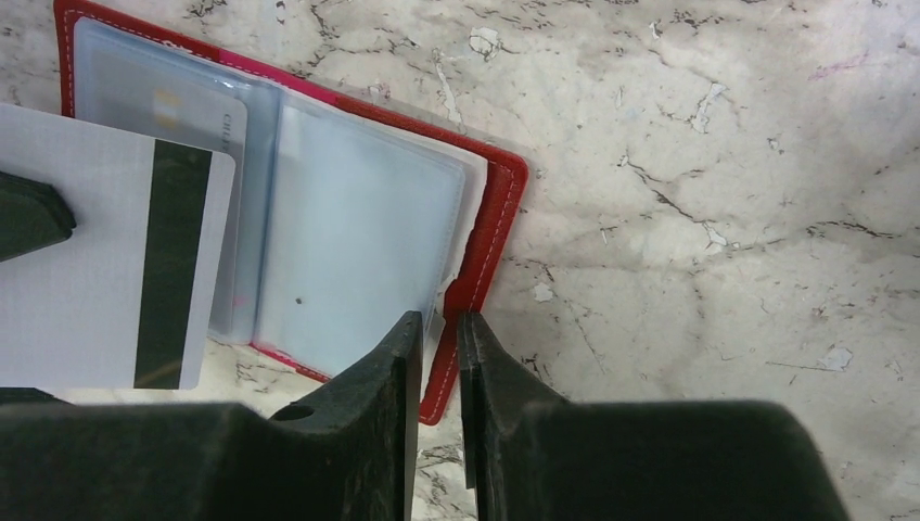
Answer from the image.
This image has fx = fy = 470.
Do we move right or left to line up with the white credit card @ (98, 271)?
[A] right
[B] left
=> [B] left
